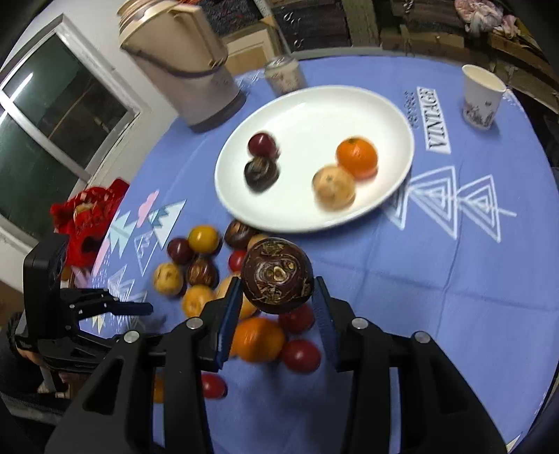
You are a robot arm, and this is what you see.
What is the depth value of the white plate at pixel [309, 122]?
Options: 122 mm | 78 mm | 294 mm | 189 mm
294 mm
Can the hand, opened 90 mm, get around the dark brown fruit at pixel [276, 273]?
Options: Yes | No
Yes
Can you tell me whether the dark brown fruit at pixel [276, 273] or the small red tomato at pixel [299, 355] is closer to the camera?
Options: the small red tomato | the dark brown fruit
the dark brown fruit
